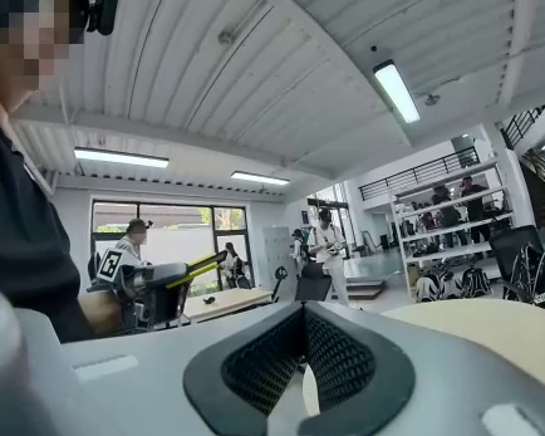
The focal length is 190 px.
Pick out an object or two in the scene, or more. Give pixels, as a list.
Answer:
- table (504,346)

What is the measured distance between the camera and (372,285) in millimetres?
3476

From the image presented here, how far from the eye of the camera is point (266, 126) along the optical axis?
2.485 metres

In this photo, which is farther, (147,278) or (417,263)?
(417,263)

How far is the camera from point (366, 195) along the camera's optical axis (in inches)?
231.18

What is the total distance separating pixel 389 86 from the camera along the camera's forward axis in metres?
1.336

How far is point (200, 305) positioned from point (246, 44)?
2639 mm

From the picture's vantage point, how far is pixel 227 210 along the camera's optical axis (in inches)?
198.94

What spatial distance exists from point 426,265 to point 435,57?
3.655m

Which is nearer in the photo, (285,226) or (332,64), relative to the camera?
(332,64)

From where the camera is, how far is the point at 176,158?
9.811 ft

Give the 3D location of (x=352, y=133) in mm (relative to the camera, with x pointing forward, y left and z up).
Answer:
(2813, -1305, 1419)

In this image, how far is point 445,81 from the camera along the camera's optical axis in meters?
1.491

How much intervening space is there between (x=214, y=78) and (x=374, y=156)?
3.474m

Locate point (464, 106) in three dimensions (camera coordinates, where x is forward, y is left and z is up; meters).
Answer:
(1.867, -3.074, 1.860)

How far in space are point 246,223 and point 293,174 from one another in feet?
6.272

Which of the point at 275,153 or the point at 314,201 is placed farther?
the point at 314,201

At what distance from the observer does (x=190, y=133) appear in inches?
94.23
